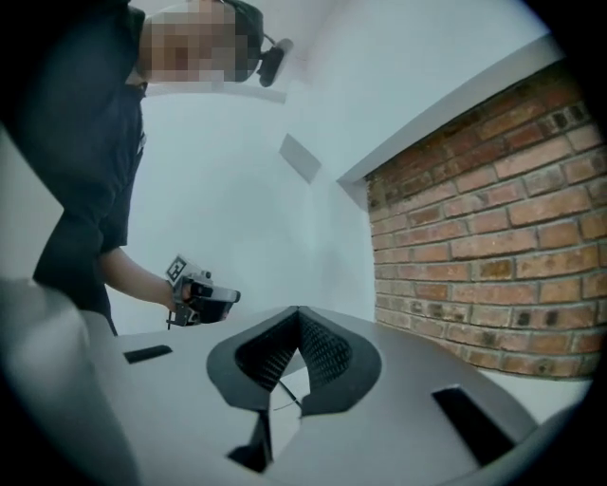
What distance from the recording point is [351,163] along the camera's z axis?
0.492m

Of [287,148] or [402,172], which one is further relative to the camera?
[287,148]

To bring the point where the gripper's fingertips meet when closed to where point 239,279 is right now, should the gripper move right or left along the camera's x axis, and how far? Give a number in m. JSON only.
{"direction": "left", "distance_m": 0.242}

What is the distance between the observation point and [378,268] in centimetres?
53.8

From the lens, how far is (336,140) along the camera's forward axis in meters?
0.563

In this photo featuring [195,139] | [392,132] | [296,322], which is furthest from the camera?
[195,139]

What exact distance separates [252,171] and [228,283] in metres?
0.507

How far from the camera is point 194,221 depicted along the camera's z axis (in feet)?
1.648

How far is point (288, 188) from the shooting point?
666mm

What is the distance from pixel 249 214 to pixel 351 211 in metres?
0.432

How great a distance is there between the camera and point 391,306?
0.460 metres

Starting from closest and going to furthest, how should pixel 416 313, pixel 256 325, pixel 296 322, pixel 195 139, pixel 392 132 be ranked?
pixel 256 325, pixel 296 322, pixel 392 132, pixel 416 313, pixel 195 139

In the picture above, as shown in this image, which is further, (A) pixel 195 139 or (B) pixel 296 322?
(A) pixel 195 139

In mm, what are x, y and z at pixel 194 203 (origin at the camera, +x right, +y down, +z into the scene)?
(-451, -143, 511)

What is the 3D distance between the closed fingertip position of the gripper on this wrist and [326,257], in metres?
0.450

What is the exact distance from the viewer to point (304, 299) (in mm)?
595

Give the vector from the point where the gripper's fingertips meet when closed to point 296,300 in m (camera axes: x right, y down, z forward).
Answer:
(-0.018, 0.217, 0.478)

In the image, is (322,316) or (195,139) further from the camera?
(195,139)

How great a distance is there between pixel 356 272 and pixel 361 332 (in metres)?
0.519

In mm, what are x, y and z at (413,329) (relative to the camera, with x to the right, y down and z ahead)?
(372, 310, 360)

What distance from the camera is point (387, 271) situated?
49.6 centimetres

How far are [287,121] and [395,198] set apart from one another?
2.516 feet

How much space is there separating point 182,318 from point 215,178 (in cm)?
55.9

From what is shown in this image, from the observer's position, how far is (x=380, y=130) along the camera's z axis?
1.147 feet

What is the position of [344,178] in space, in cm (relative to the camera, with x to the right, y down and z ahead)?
(18.2, -25.2, 57.5)

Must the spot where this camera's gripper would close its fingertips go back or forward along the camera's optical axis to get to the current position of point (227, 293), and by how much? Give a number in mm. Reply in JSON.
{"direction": "forward", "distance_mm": 155}

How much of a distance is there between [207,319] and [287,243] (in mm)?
413
